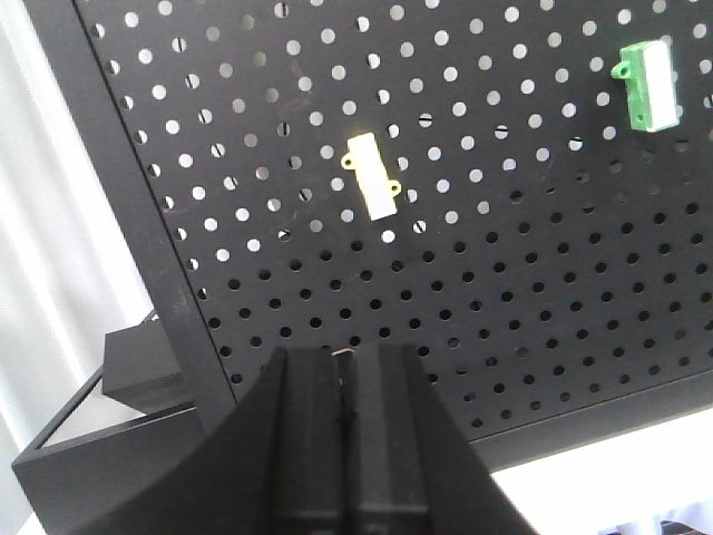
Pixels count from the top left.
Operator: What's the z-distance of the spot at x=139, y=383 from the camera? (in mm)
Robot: 322
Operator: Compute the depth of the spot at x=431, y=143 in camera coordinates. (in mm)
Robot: 251
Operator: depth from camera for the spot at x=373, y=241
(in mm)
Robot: 262
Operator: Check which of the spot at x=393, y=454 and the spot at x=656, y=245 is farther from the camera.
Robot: spot at x=656, y=245
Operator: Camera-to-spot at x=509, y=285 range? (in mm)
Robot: 269
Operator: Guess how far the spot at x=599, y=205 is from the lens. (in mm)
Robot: 261
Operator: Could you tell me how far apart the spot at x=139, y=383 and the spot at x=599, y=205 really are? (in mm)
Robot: 266
